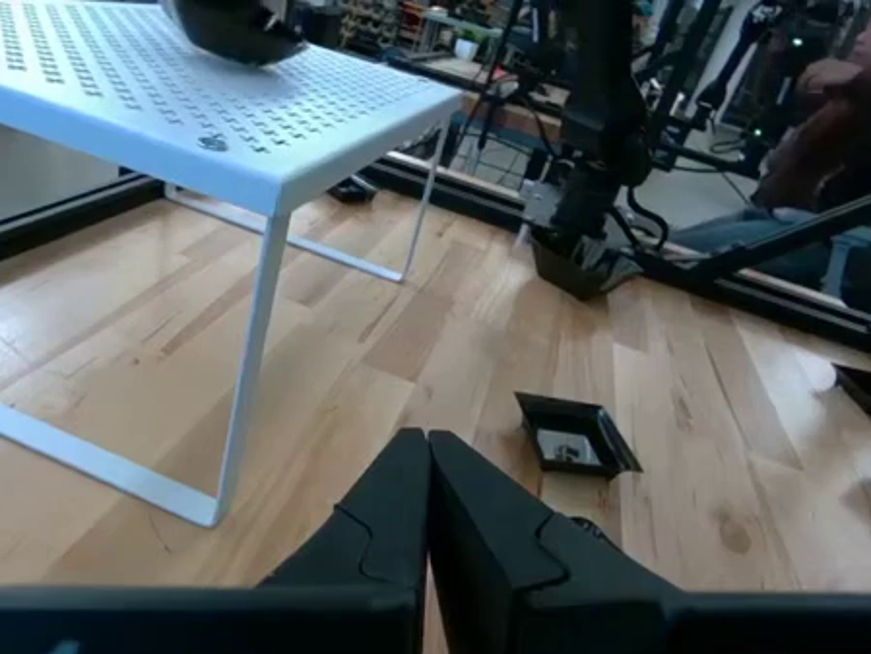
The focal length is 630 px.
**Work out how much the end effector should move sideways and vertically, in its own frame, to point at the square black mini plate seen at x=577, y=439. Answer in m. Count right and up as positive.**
[0.107, -0.117]

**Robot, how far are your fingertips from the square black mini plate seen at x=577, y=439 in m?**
0.282

